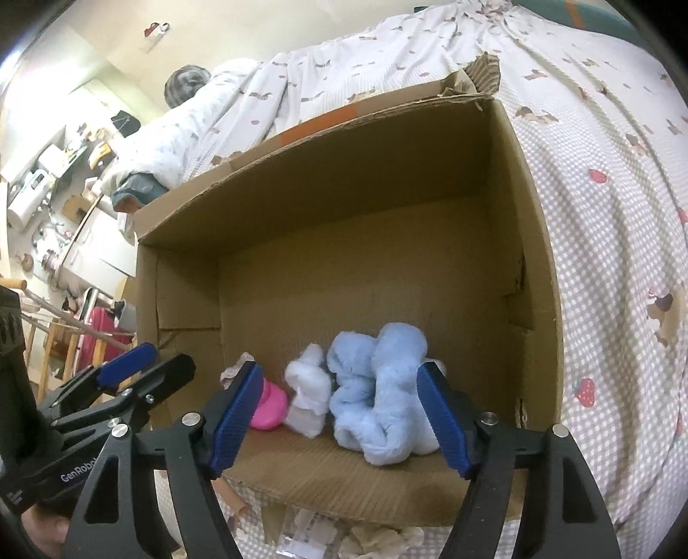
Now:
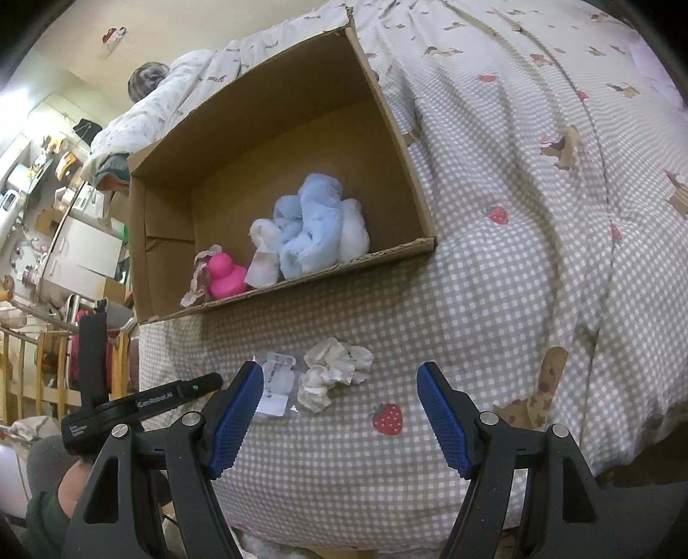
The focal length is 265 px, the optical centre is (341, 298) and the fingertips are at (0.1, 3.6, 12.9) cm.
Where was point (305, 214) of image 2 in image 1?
[379, 398]
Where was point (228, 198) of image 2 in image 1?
[266, 290]
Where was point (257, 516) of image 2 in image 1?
out of view
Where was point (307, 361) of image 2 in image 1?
[356, 534]
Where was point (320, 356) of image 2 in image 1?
[373, 543]
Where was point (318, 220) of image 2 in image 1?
[399, 418]
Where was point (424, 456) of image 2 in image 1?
out of view
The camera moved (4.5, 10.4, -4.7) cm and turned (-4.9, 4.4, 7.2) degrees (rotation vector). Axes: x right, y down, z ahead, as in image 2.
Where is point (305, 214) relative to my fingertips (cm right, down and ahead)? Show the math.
In image 1: (379, 398)
Lens distortion: small
Without the rotation = (379, 398) rotated by (4.9, -4.4, -7.2) degrees = (368, 368)
Disparity in y = 368 - 214 = 154 px
Pixels from centre = 368 - 298 = 70 px
Depth = (focal length * move down - pixels from centre * move ahead) / disparity = (265 * 10.4 - 70 * (-4.7)) / 154 = (2756 - (-329)) / 154 = 3085 / 154 = 20.0 cm
Right of the camera ≈ -2.9 cm
Down from the camera ≈ -6.6 cm
From the fingertips = (right, down, depth) - fingertips = (-2.9, -6.6, 20.0) - (0.1, 3.6, 12.9) = (-3.0, -10.2, 7.1) cm
Would closing now pinch that exact spot? no
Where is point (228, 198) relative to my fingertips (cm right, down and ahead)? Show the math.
In image 1: (266, 290)
Lens distortion: too large to triangulate
Depth by eye ≈ 28.7 cm
Right of the camera ≈ -13.9 cm
Down from the camera ≈ -12.2 cm
From the fingertips = (right, down, depth) - fingertips = (-13.9, -12.2, 28.7) - (0.1, 3.6, 12.9) = (-14.0, -15.8, 15.8) cm
Would closing now pinch that exact spot? no
